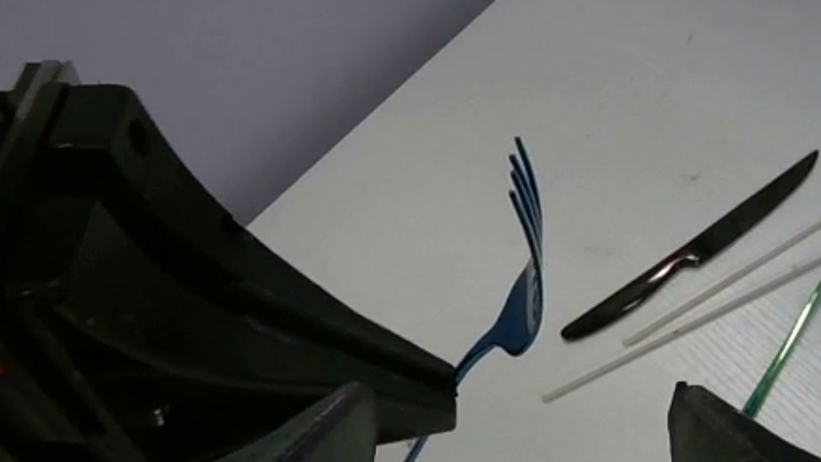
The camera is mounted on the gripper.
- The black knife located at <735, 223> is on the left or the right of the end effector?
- I'm going with right.
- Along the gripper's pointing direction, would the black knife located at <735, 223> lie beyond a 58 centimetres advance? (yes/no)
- No.
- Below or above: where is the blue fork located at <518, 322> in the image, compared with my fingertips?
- In the image, the blue fork located at <518, 322> is above the fingertips.
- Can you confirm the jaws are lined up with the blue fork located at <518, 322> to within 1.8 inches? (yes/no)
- Yes.
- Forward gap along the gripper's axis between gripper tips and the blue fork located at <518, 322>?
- Estimated 0.037 metres.
